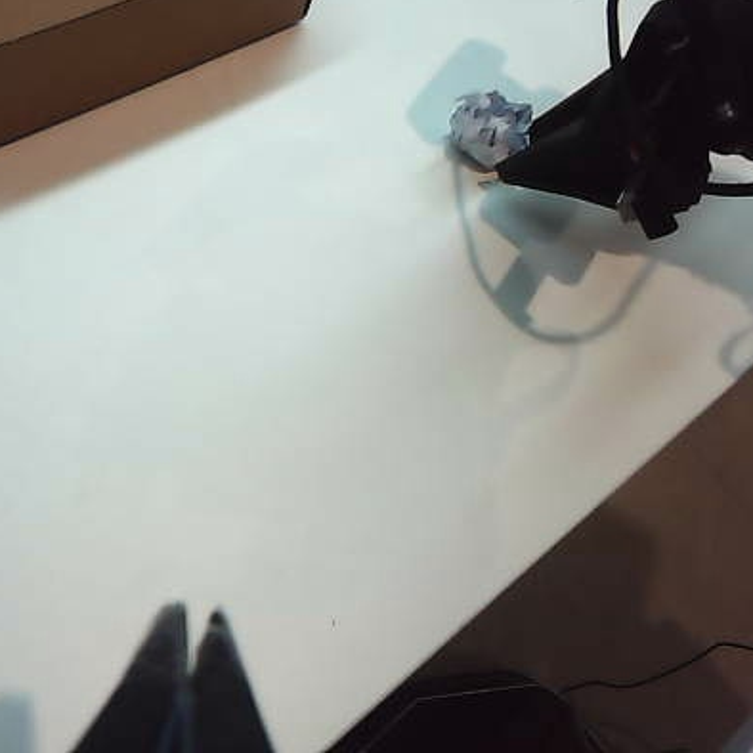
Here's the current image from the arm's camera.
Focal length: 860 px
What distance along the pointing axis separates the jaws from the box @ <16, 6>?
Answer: In the gripper's forward direction, the gap from the tips to the box @ <16, 6> measures 38 centimeters.
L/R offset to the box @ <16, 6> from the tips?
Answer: The side offset from the fingertips to the box @ <16, 6> works out to 12 centimeters to the left.
